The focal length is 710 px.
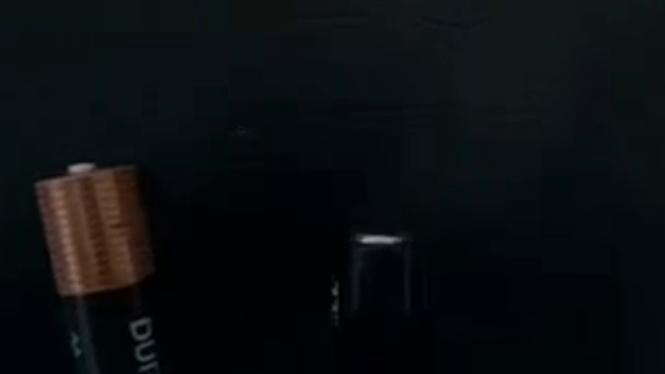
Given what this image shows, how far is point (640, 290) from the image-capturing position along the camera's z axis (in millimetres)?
109

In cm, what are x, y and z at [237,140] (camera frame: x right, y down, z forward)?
(-1.4, -0.7, 10.4)

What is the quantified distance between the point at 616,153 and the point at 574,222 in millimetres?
12

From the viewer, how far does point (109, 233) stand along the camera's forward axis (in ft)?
0.310

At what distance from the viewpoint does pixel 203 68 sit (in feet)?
0.338

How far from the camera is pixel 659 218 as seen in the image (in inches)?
4.27

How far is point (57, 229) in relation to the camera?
0.312 feet

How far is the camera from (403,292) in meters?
0.101

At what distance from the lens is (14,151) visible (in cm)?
10.3

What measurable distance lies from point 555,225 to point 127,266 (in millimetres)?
63

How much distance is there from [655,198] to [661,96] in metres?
0.015

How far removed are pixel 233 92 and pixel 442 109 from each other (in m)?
0.031

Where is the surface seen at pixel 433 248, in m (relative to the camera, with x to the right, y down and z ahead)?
(0.015, 0.009, 0.107)

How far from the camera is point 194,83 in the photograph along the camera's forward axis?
103 millimetres

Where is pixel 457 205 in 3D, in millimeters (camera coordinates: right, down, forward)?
(19, 3, 107)

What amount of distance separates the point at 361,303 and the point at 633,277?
0.140 ft

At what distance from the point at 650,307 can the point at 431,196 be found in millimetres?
38

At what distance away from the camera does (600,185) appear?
10.8 centimetres
